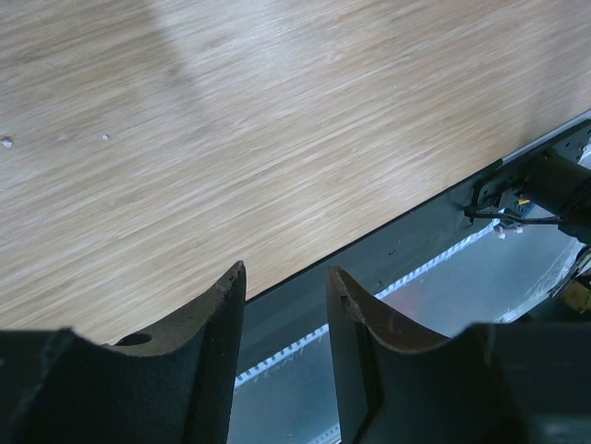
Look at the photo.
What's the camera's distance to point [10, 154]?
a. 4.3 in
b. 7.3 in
b
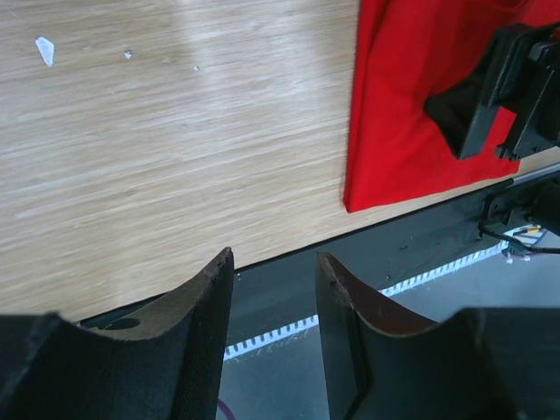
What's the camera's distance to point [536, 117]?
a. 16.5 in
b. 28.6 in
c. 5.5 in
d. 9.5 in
d
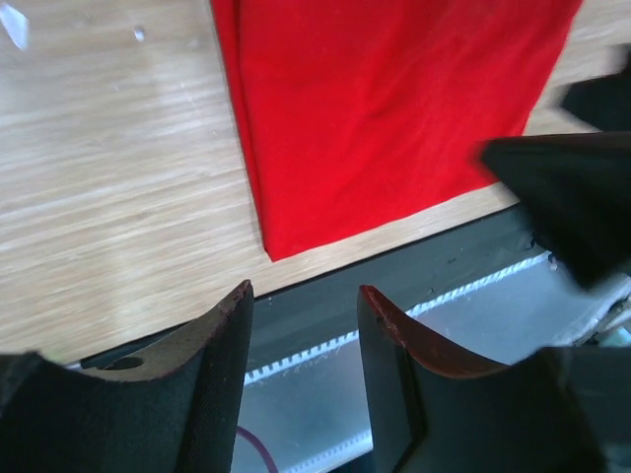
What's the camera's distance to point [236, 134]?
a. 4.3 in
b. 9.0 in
b
